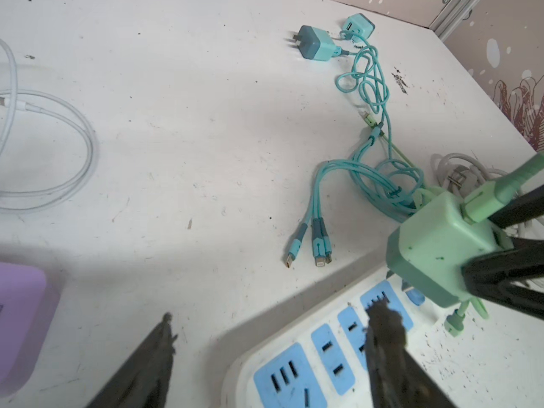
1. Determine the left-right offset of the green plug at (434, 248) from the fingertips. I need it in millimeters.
right by 83 millimeters
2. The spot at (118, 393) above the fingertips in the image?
no
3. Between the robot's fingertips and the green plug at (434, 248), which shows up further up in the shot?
the green plug at (434, 248)
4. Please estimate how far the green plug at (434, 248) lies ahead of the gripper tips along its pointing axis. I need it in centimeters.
~5 centimeters
